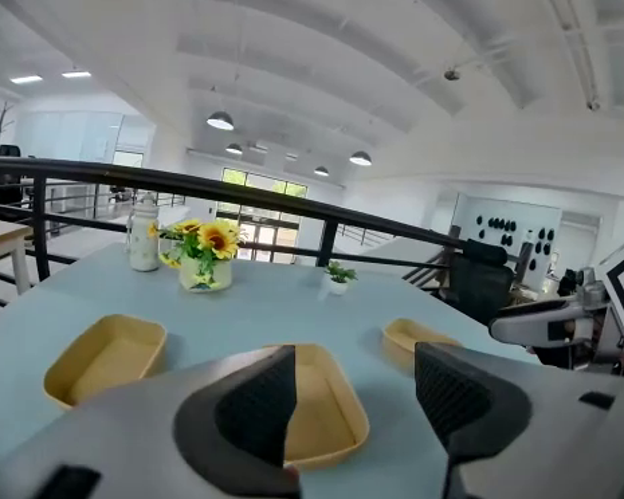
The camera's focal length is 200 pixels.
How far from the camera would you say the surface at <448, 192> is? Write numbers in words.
Four hundred forty-six centimetres.

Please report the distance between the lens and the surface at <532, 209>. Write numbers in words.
Two hundred eighty-two centimetres.

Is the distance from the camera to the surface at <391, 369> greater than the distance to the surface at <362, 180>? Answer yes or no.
No.

